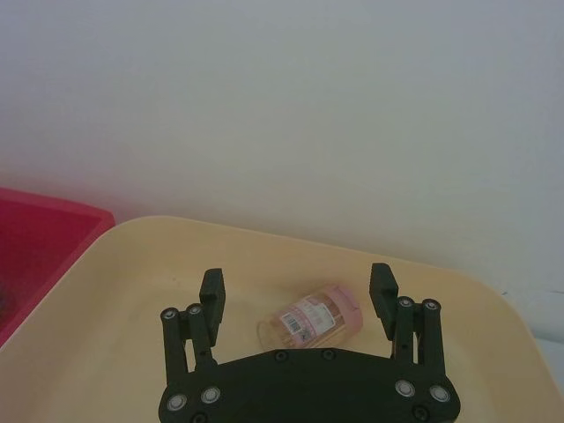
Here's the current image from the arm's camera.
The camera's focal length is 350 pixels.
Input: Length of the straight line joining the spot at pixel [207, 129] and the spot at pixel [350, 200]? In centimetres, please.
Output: 14.1
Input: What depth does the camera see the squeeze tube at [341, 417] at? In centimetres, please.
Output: no squeeze tube in this image
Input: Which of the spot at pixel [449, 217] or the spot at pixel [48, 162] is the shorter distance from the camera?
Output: spot at pixel [449, 217]
